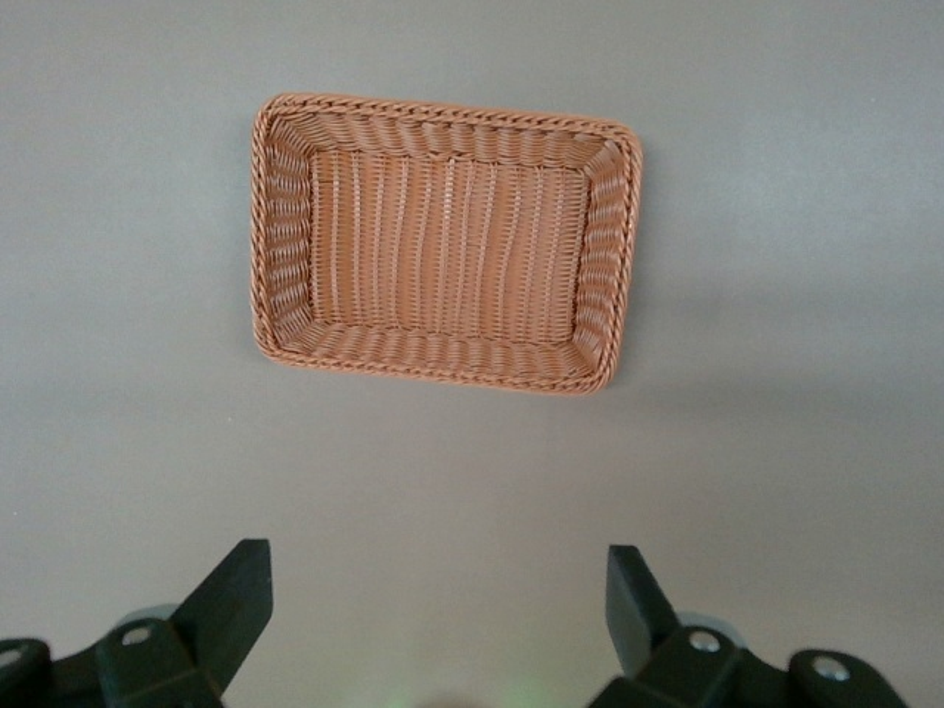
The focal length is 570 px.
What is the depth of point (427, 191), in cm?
56.1
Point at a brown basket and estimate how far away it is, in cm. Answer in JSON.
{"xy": [437, 242], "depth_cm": 57.0}
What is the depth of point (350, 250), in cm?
57.7
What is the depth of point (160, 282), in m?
0.596
